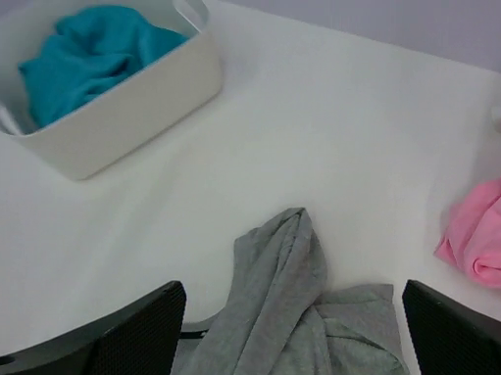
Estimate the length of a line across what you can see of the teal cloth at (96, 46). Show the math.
Physical size ≈ 18.7 cm
Edges: (26, 90), (143, 18)
Apparent size = √((143 - 26)² + (90 - 18)²) = 137 px
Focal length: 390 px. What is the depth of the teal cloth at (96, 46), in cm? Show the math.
Depth = focal length × physical size / apparent size = 390 × 18.7 / 137 = 53.2 cm
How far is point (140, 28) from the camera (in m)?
0.508
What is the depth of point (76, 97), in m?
0.441
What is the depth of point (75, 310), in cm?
46.0
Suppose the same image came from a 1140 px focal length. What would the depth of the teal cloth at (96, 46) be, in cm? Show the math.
Depth = focal length × physical size / apparent size = 1140 × 18.7 / 137 = 155.6 cm
